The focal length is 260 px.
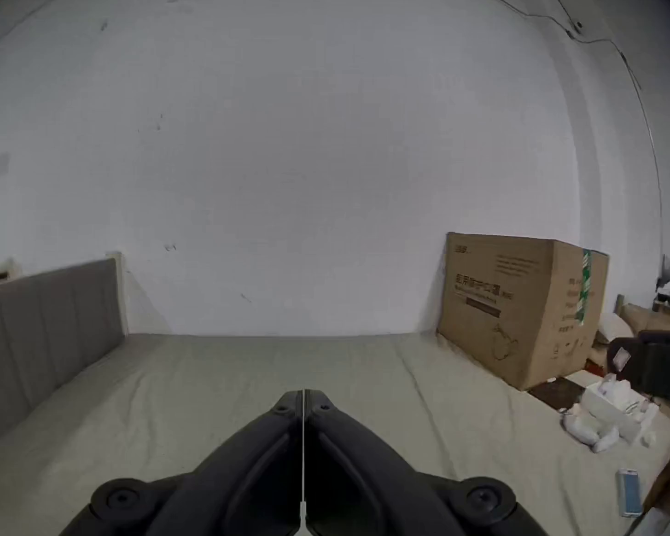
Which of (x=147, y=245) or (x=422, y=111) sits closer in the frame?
(x=147, y=245)

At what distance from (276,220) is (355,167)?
41.2 cm

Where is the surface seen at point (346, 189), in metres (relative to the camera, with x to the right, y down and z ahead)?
(0.055, -0.335, 1.090)

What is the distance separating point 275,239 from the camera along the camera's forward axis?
1.050 meters

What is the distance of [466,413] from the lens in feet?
1.929

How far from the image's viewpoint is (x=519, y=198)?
129.0cm

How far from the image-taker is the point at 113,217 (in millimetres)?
869

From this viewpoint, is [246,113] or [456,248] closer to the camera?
[246,113]

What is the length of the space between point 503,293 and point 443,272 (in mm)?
410

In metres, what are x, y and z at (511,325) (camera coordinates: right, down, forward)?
(0.633, 0.189, 0.790)

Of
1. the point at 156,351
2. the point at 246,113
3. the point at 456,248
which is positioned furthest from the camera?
the point at 456,248

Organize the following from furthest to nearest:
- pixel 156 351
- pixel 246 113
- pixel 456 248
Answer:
pixel 456 248, pixel 246 113, pixel 156 351

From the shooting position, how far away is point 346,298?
1.146m

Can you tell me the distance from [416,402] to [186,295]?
38.08 inches

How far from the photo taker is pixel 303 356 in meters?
0.916

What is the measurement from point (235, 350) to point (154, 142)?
3.184ft

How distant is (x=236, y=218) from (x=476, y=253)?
1007 mm

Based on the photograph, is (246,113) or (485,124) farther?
(485,124)

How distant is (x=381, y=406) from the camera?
629 mm

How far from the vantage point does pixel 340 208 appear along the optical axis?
1.094m

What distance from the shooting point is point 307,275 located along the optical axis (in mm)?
1097

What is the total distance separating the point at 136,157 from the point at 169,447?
1134 mm

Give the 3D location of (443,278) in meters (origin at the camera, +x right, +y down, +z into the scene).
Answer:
(0.546, 0.046, 1.249)
